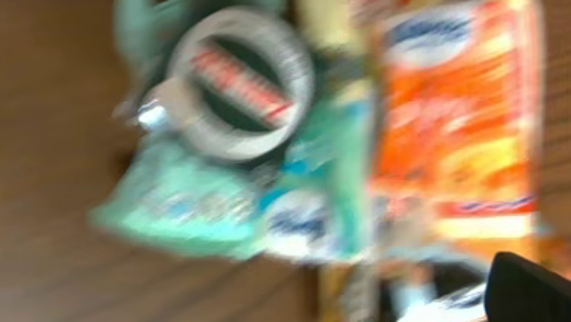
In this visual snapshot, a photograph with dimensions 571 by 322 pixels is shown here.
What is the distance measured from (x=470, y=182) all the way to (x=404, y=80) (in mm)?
49

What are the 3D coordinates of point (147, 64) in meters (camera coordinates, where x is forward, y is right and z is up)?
(0.189, -0.055, 0.039)

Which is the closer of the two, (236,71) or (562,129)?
(236,71)

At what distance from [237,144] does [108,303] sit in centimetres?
10.4

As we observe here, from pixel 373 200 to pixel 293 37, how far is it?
77 mm

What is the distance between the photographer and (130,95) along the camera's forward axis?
22.9 cm

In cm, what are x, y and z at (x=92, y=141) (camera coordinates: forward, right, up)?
(22.4, -9.2, 0.9)

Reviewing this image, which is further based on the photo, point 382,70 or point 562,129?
point 562,129

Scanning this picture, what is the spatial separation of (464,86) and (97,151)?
0.163m

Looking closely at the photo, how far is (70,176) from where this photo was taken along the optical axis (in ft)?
0.723

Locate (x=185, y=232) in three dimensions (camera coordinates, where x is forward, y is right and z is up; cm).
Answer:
(20.9, -4.3, -3.0)

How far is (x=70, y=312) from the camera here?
0.221 metres

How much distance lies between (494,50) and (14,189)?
0.214 meters

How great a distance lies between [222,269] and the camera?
245 millimetres

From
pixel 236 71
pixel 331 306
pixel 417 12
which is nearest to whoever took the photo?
pixel 236 71

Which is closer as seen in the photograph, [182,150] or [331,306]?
[182,150]

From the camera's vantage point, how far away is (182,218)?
0.208 m

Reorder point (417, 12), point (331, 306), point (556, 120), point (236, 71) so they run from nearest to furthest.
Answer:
1. point (236, 71)
2. point (417, 12)
3. point (331, 306)
4. point (556, 120)

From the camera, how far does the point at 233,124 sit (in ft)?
0.624

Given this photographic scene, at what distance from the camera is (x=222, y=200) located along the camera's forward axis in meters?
0.217

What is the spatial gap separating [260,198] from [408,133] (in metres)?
0.070

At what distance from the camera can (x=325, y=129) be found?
217 mm

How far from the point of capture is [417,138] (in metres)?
0.208
